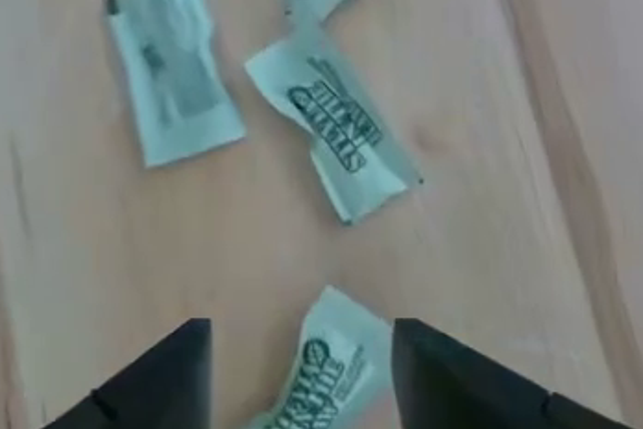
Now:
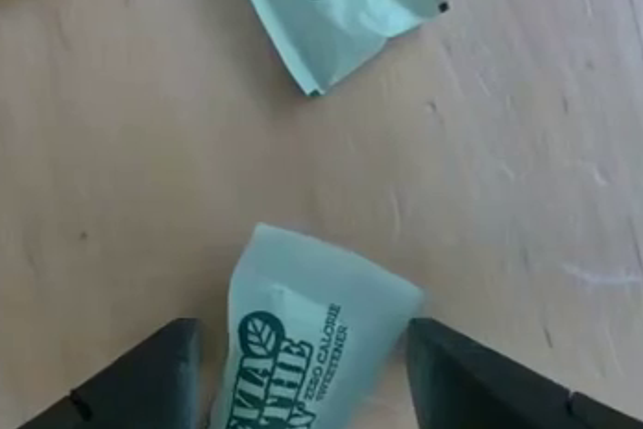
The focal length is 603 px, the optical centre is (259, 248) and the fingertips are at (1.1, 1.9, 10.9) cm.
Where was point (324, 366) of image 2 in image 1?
[349, 381]
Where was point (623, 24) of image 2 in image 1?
[528, 199]
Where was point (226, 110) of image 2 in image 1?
[299, 228]
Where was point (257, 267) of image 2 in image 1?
[320, 313]
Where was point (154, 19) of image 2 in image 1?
[265, 177]
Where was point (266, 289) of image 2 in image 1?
[323, 327]
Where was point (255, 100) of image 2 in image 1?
[316, 224]
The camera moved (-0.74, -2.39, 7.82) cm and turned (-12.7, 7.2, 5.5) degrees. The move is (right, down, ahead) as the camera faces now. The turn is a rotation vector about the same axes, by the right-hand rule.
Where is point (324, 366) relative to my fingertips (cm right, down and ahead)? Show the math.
Match in image 1: (349, 381)
Lens distortion: small
With the camera's turn undone = (349, 381) rotated by (12.7, -7.2, -5.5) degrees = (277, 239)
Shift in y = 239 - 366 = -127 px
Pixels from centre = 239 - 248 = -9 px
Depth = (focal length * move down - pixels from centre * move ahead) / shift = (603 * (-2.39) - (-9) * 7.82) / (-127) = (-1441.17 - (-70.38)) / (-127) = -1370.79 / (-127) = 10.8 cm
Right of the camera = (x - centre x) * depth / focal length = (324 - 259) * 10.8 / 603 = 1.2 cm
Down from the camera = (y - centre y) * depth / focal length = (366 - 248) * 10.8 / 603 = 2.1 cm
From the fingertips = (right, down, depth) - fingertips = (1.2, 2.1, 10.8) - (1.1, 1.9, 10.9) = (0.1, 0.2, -0.1) cm
Between the fingers? yes
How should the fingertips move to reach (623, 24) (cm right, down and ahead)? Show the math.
Match in image 1: (528, 199)
Lens distortion: small
With the camera's turn undone = (528, 199) rotated by (12.7, -7.2, -5.5) degrees = (439, 43)
Shift in x = 439 - 623 = -184 px
Pixels from centre = 439 - 259 = 180 px
Depth = (focal length * move right - pixels from centre * move ahead) / shift = (603 * (-0.74) - 180 * 7.82) / (-184) = (-446.22 - 1407.6) / (-184) = -1853.82 / (-184) = 10.1 cm
Right of the camera = (x - centre x) * depth / focal length = (623 - 259) * 10.1 / 603 = 6.1 cm
Down from the camera = (y - centre y) * depth / focal length = (24 - 248) * 10.1 / 603 = -3.8 cm
From the fingertips = (right, down, depth) - fingertips = (6.1, -3.8, 10.1) - (1.1, 1.9, 10.9) = (5.0, -5.7, -0.8) cm
Between the fingers? no
